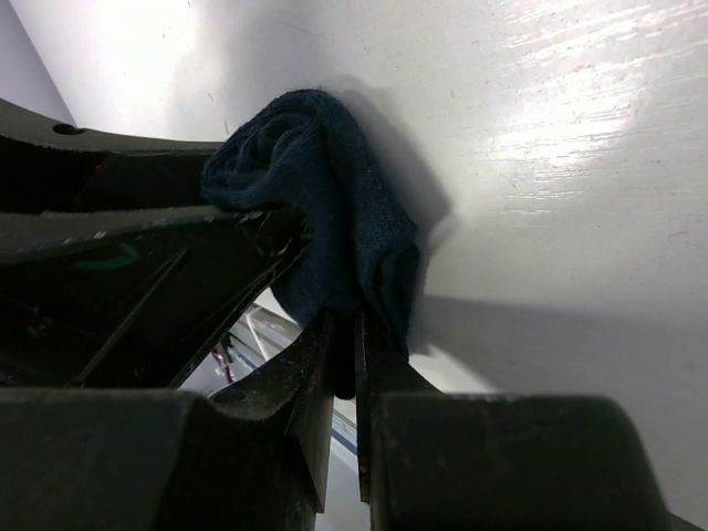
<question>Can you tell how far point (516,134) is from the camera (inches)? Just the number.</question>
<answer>3.3</answer>
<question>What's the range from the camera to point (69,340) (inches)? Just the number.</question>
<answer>4.7</answer>
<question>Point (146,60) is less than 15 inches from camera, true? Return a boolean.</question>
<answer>True</answer>
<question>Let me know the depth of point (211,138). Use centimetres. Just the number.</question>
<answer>21.1</answer>
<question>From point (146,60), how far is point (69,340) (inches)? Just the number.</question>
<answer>7.0</answer>
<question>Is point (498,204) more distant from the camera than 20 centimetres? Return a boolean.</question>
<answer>False</answer>
